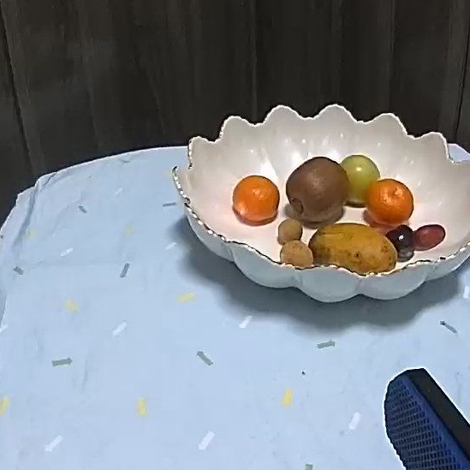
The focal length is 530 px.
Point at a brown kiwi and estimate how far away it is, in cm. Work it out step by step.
Position in the image: (315, 187)
Opposite edges: (284, 190), (348, 190)
Apparent size = 348 − 284 = 64 px
Real size ≈ 6.1 cm
Distance from the camera = focal length × real size ÷ apparent size = 530 × 6.1 ÷ 64 = 50.5 cm
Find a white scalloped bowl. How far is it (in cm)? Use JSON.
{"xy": [449, 199], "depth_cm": 45.6}
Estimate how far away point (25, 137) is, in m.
0.68
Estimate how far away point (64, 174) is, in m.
0.62
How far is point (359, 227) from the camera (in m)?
0.42
